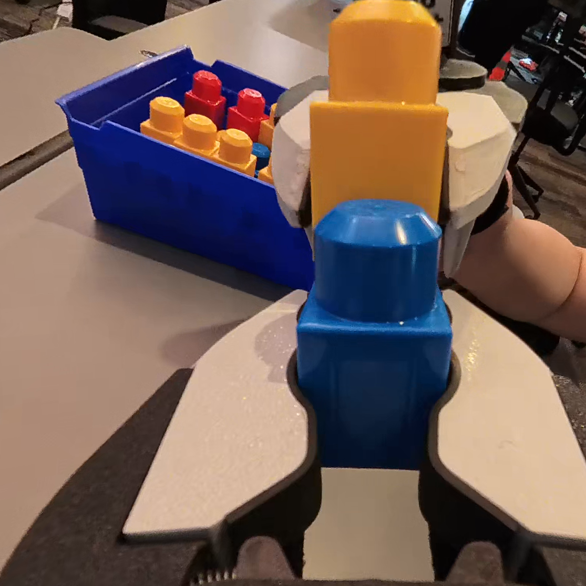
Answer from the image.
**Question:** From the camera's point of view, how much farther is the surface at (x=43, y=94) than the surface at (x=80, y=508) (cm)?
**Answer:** 49.3cm

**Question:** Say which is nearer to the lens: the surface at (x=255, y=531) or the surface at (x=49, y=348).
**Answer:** the surface at (x=255, y=531)

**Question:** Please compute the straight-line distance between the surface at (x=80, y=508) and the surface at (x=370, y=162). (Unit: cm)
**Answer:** 8.6cm

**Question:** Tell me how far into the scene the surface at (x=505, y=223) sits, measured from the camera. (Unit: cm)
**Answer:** 34.1cm

